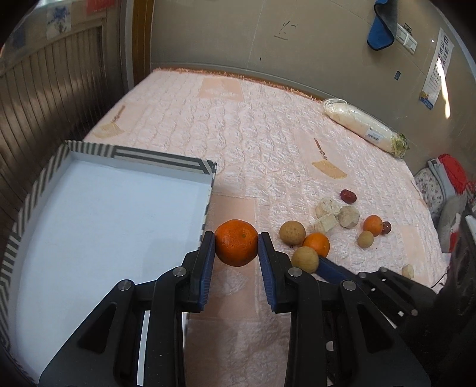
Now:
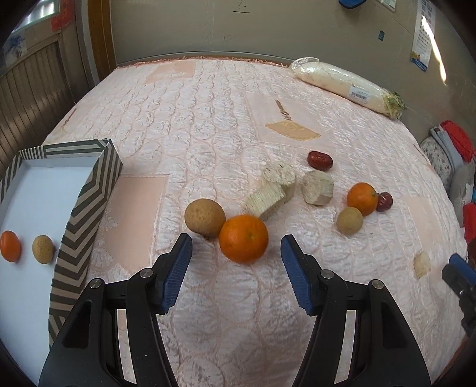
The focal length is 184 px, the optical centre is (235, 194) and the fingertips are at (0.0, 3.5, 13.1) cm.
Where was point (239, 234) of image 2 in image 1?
[320, 244]
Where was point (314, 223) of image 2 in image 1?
[345, 239]
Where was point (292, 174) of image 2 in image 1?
[337, 207]
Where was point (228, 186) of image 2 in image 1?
[297, 211]
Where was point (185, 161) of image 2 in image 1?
[265, 188]
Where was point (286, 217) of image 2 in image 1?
[331, 234]
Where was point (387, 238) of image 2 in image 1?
[385, 253]
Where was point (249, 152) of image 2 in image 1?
[305, 186]
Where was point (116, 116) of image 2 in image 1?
[183, 129]
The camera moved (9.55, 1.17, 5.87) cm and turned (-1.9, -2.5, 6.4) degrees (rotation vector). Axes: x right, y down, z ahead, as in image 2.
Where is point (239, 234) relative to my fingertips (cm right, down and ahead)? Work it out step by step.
Same point in image 1: (320, 244)
Lens distortion: too large to triangulate
Estimated depth ≈ 10.6 cm
Right of the camera = (x - centre x) * depth / focal length = (239 - 235) * 10.6 / 184 = 0.2 cm
Down from the camera = (y - centre y) * depth / focal length = (234 - 194) * 10.6 / 184 = 2.3 cm
From the fingertips = (right, down, depth) - fingertips = (0.2, 2.3, 10.6) - (0.0, 3.5, 13.1) = (0.2, -1.2, -2.5) cm
Would closing now pinch that exact spot? maybe
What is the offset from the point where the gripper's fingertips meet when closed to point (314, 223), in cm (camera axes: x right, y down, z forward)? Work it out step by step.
Same point in image 1: (345, 239)
Lens distortion: too large to triangulate
Estimated depth ≈ 14.5 cm
Right of the camera ≈ 6.8 cm
Down from the camera ≈ 2.5 cm
From the fingertips = (right, down, depth) - fingertips = (6.8, 2.5, 14.5) - (0.0, 3.5, 13.1) = (6.8, -1.0, 1.4) cm
Would closing now pinch that exact spot? no
